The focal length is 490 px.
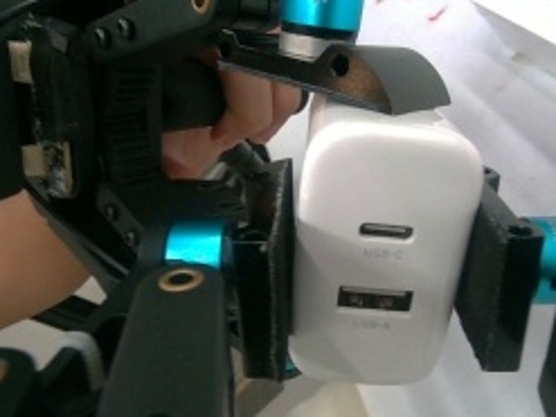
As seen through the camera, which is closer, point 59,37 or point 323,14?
point 323,14

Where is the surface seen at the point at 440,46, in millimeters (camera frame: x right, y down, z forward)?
(90, -90, 266)

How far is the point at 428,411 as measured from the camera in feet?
0.507

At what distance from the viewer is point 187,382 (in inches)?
2.18

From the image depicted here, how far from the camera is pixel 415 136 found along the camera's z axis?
8.1 cm

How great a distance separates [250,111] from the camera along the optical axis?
0.174 m

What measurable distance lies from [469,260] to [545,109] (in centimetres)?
12.5

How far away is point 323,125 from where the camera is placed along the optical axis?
8.3 cm

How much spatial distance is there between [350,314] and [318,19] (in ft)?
0.179

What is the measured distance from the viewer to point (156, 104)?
0.150 m

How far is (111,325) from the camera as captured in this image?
7.8cm

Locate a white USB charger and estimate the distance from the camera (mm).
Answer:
[381, 253], 90 mm

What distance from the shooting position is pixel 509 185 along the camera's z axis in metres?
0.175

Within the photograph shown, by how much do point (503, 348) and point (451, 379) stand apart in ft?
0.269

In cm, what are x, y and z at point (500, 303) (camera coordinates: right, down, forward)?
(3.7, 1.5, 7.6)

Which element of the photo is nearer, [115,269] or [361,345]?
[361,345]

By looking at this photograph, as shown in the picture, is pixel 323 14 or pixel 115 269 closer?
pixel 323 14

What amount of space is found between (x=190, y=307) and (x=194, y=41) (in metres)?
0.064
